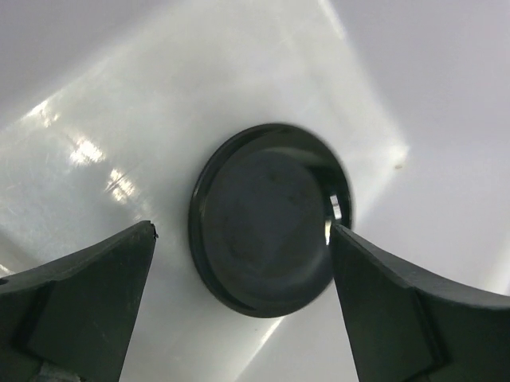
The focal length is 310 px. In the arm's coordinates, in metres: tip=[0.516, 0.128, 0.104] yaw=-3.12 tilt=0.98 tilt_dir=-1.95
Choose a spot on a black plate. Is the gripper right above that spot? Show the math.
Black plate: at (262, 223)
Spot straight below the gripper: (194, 217)
Error right in the image: about 0.058 m
Error up in the image: about -0.006 m
Image right, in the arm's axes = (cos(yaw), sin(yaw)) = (cos(-3.12), sin(-3.12)) = (-1.000, -0.022)
Image up, in the arm's axes = (-sin(yaw), cos(yaw)) = (0.022, -1.000)
Move = error right * image right + error up * image up = 0.058 * (-1.000, -0.022) + (-0.006) * (0.022, -1.000) = (-0.058, 0.005) m
Target = tip + move = (0.516, 0.128) + (-0.058, 0.005) = (0.458, 0.133) m
Length of the move = sqrt((-0.058)^2 + 0.005^2) = 0.058 m
Lined up (within 0.02 m)? 0.058 >= 0.02, so no
